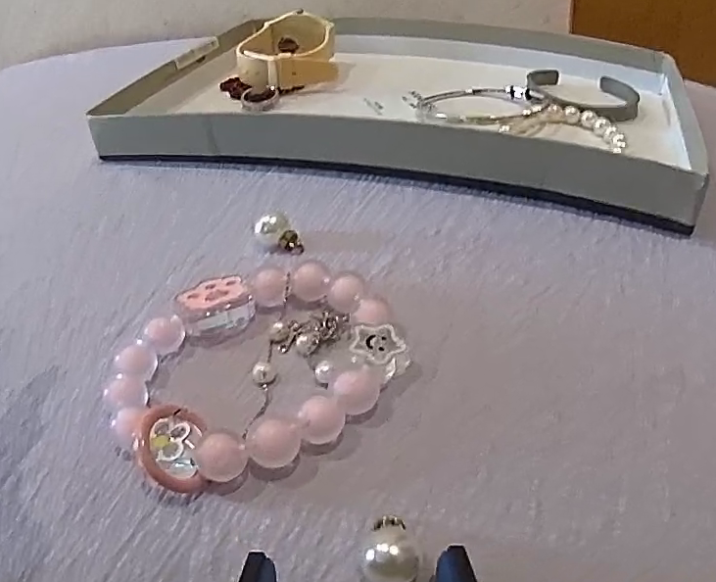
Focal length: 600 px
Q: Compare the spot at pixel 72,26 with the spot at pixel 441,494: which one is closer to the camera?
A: the spot at pixel 441,494
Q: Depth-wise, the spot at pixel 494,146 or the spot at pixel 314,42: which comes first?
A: the spot at pixel 494,146
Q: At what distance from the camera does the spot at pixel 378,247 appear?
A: about 22 centimeters
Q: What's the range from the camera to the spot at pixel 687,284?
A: about 20 centimeters
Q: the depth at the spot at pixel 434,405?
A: about 16 centimeters
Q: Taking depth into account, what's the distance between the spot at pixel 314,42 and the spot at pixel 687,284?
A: about 29 centimeters
